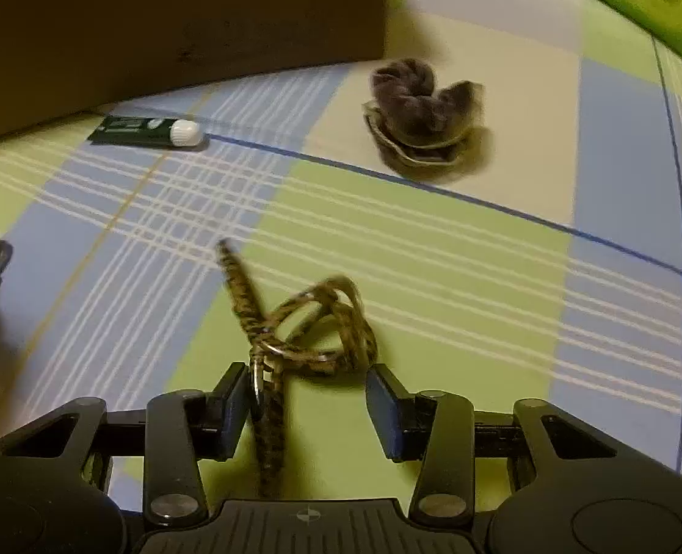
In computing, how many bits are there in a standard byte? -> Eight bits
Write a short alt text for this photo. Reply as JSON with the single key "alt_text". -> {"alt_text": "Black gripper jaws around a looped, brown-and-black patterned object on a plaid cloth"}
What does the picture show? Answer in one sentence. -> A dark two-jawed gripper is over a blue, green and cream plaid cloth, with a looped, mottled brown item between its jaws and a small dark green tube, a bunched-up greyish-brown fabric item and part of a brown box further back.
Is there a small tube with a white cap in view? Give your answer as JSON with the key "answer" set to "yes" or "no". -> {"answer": "yes"}
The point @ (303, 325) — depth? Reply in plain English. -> The point @ (303, 325) has a depth from the camera of 0.180 m.
